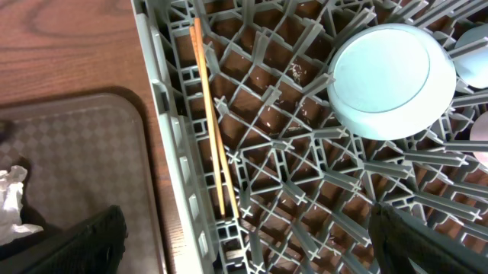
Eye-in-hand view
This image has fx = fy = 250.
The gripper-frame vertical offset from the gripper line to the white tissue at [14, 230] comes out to 160 mm down.
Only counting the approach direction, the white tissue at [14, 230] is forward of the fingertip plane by 151 mm.
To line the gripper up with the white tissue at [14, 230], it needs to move 280 mm left.
